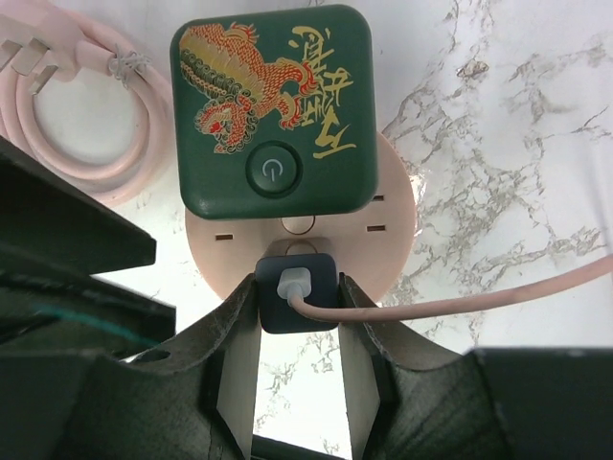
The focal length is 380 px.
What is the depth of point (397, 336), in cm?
8.6
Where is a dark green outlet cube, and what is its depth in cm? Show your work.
Location: (273, 86)
Edges: (175, 121), (374, 107)
Apparent span = √((374 − 175)² + (121 − 107)²) = 199 px
Real span ≈ 5.5 cm
Distance from the camera = focal length × real span / apparent span = 380 × 5.5 / 199 = 10.5 cm
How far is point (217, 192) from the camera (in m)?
0.105
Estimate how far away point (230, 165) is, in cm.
10.4
